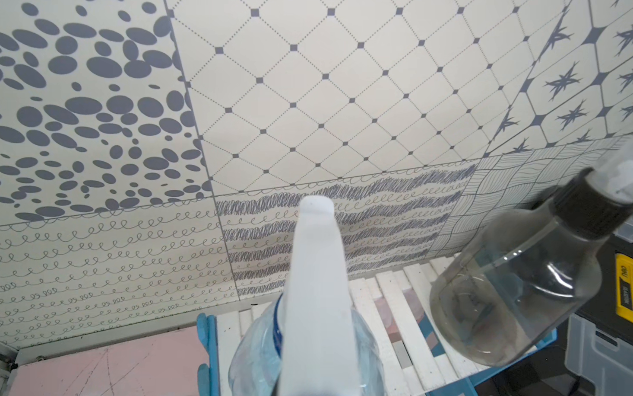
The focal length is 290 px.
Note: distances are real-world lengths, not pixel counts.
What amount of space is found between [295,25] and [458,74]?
204mm

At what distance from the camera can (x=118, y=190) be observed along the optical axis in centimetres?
33.1

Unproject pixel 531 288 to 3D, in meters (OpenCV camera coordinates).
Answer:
(0.135, 0.053, 0.183)

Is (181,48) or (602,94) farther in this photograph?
(602,94)

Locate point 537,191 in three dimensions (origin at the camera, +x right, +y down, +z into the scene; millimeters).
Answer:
(448, -13, 593)

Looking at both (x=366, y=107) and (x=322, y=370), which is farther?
(x=366, y=107)

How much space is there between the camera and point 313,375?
6.2 cm

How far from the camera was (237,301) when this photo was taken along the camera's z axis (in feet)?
1.85

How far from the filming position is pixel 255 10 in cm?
24.7

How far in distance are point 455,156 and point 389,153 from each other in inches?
4.68

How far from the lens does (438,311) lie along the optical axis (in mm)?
256

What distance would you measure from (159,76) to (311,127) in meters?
0.16

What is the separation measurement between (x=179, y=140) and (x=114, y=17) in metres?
0.11

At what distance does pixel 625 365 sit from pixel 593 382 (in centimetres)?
5.4

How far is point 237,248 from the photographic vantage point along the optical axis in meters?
0.46

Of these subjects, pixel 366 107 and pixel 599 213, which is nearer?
pixel 599 213

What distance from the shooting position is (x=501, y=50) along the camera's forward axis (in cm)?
34.0

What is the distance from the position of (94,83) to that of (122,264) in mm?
259

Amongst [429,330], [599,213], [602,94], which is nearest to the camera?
[599,213]

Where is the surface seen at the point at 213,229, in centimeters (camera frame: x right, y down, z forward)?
(-14.8, 4.2, 41.4)

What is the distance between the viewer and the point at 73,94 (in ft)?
0.83

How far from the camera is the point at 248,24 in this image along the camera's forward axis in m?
0.25

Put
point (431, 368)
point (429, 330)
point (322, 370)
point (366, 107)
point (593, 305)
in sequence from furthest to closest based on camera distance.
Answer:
1. point (593, 305)
2. point (366, 107)
3. point (429, 330)
4. point (431, 368)
5. point (322, 370)
